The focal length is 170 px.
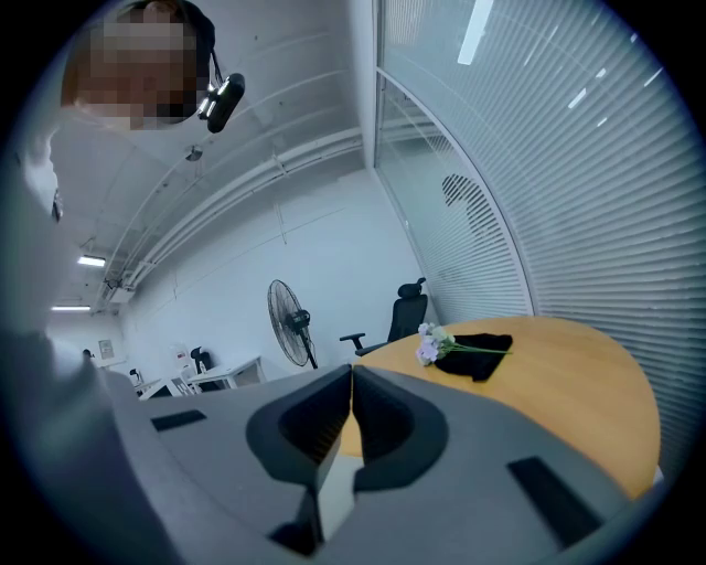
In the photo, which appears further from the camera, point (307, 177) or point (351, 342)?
point (307, 177)

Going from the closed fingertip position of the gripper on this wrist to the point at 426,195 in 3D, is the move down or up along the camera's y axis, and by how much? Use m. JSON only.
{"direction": "up", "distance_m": 0.676}

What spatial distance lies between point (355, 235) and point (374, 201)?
20.53 inches

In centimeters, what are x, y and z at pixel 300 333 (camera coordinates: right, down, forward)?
(-48.9, 46.8, 141.6)

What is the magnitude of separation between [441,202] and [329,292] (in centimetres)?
145.6

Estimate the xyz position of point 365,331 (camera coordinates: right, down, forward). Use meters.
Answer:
(0.126, 0.567, 1.840)

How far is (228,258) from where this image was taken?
6.769ft

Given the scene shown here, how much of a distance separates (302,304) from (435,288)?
1478mm

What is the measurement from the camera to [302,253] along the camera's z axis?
1.983m

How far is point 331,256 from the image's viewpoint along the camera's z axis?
194.4cm

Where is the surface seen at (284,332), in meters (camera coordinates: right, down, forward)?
(-0.632, 0.453, 1.377)

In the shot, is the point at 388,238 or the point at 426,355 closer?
the point at 426,355

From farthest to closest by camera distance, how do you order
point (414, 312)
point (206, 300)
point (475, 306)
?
point (206, 300) → point (414, 312) → point (475, 306)

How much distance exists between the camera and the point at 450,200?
0.815 m

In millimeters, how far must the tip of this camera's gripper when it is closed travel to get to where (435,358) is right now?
481

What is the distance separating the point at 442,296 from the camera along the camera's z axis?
135.3 centimetres

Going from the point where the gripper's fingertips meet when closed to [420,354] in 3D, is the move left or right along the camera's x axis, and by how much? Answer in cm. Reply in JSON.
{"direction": "right", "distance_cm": 24.2}

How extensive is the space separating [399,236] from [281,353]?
2057 millimetres

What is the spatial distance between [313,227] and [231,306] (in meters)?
1.604

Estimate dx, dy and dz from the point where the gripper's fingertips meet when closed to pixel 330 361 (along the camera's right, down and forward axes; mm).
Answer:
(-284, 897, 1748)

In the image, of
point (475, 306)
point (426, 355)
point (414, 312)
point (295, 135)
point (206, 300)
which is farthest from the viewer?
point (206, 300)

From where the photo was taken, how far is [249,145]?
1.627m

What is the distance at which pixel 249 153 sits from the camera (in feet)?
5.777

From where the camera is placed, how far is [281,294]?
54.97 inches

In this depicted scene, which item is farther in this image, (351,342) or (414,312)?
(351,342)

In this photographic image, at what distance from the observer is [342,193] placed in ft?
6.624

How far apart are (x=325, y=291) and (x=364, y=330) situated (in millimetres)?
634
